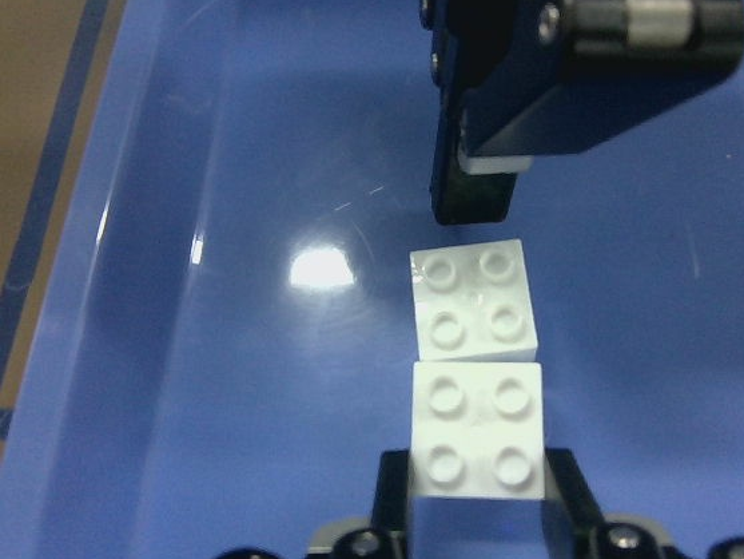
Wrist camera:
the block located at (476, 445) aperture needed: 3 centimetres
